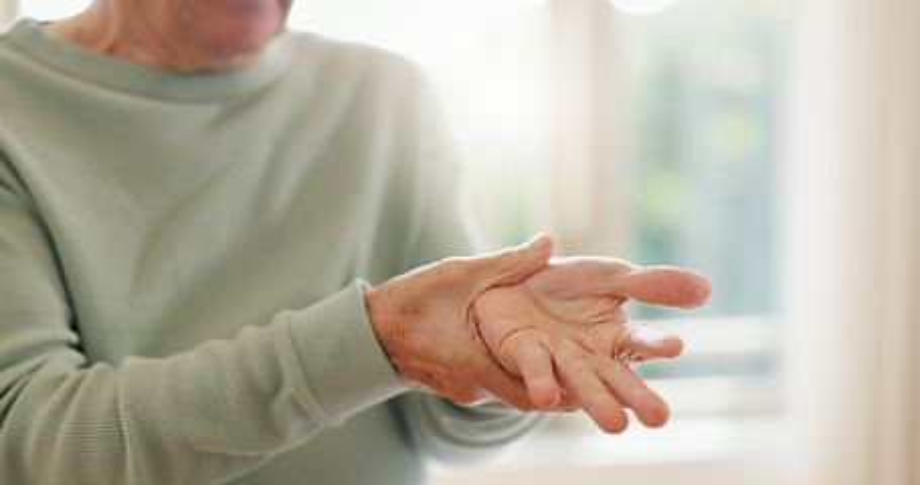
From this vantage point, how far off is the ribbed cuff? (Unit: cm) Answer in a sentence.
That's 93.4 cm.

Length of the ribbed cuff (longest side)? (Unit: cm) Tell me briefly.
Maybe 8.5 cm.

